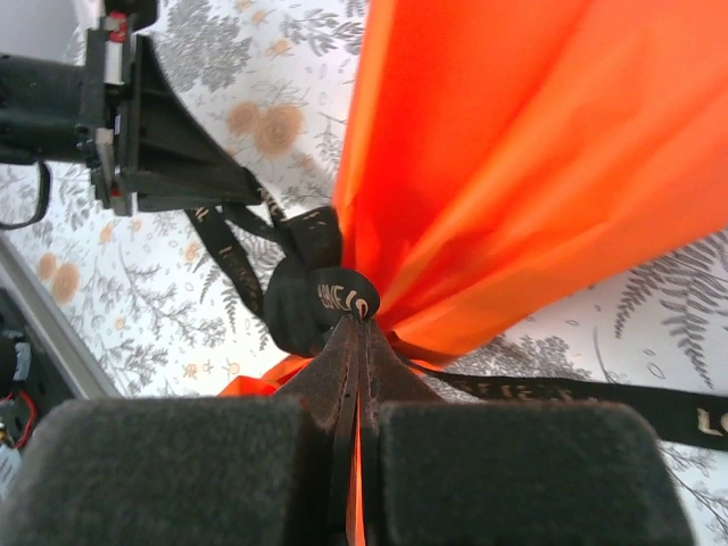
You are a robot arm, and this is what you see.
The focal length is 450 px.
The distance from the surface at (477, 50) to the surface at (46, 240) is 47 centimeters.
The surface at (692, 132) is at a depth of 16 centimeters.
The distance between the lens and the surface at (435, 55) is 20 centimeters.
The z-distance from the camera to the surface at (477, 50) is 20 centimeters.
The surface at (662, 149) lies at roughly 17 centimeters from the camera.
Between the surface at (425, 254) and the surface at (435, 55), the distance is 9 centimeters.
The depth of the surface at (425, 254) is 20 centimeters.
